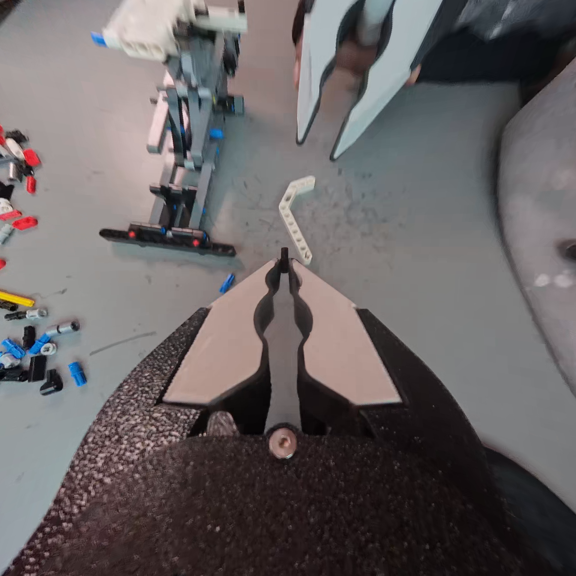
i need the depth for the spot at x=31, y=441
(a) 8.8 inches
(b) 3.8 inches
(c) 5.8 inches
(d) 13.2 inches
(c)
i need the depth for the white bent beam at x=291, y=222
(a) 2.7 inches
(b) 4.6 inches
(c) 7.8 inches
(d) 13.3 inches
(c)
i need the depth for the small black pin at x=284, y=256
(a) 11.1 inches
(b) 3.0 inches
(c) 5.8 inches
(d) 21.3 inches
(c)
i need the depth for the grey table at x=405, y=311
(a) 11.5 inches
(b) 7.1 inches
(b)
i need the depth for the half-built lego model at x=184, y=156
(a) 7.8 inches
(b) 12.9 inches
(a)
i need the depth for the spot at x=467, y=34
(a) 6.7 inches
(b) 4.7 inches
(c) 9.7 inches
(c)
